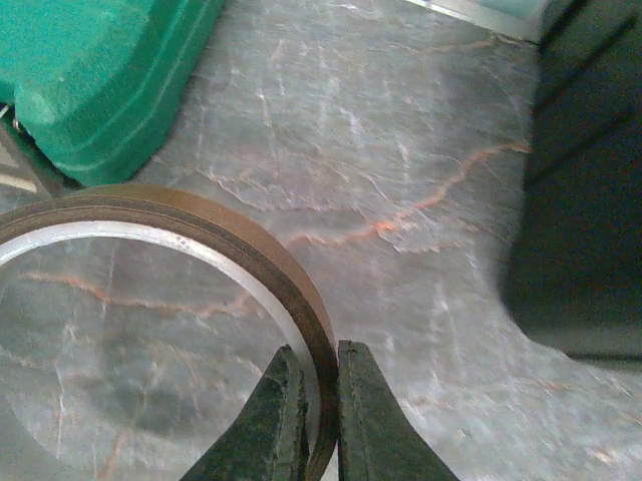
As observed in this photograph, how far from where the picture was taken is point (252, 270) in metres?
0.080

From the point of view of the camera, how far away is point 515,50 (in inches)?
7.98

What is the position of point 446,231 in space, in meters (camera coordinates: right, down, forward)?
(0.051, -0.005, 0.165)

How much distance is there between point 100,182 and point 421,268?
12.5 cm

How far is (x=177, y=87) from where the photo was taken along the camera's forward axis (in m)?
0.157

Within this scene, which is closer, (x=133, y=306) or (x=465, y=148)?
(x=133, y=306)

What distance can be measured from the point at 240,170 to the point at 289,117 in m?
0.034

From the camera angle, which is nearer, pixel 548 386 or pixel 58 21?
pixel 58 21

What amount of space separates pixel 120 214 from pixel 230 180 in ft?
0.283

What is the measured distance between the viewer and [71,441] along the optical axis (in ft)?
0.413

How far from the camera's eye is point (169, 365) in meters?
0.137

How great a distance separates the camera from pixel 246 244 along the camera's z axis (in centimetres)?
8.1

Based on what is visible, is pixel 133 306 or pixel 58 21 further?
pixel 133 306

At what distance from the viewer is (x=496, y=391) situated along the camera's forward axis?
0.147 meters

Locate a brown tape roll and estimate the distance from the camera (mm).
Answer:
[252, 235], 86 mm

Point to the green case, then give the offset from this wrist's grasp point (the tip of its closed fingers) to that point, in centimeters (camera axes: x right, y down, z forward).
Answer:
[101, 70], offset (-6.8, -8.6, 2.1)

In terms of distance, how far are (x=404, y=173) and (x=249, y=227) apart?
0.101 meters

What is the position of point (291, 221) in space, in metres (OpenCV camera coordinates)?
(-0.014, -0.009, 0.159)

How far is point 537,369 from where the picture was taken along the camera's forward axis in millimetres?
151

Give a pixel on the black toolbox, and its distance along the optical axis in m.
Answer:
(592,200), 0.120 m
